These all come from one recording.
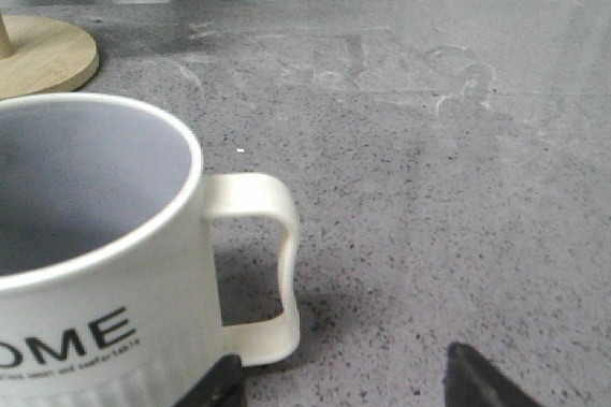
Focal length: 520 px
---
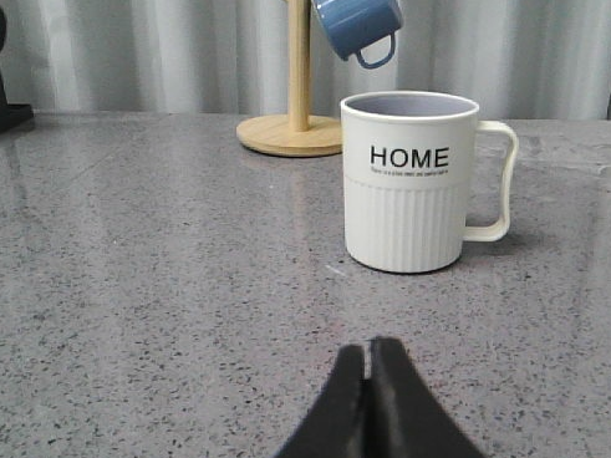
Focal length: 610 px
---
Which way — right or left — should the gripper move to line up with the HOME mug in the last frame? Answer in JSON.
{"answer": "right"}

